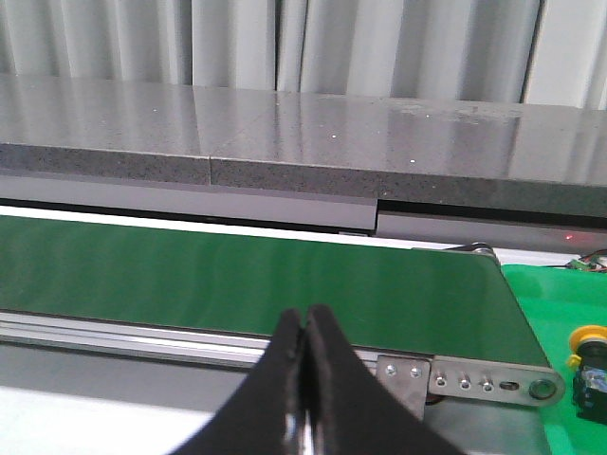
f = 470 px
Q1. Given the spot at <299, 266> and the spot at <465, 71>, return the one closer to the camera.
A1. the spot at <299, 266>

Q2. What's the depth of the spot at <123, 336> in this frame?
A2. around 12.9 inches

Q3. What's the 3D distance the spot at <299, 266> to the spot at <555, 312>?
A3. around 10.7 inches

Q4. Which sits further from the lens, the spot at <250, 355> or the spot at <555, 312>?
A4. the spot at <555, 312>

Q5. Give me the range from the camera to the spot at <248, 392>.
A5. around 3.0 inches

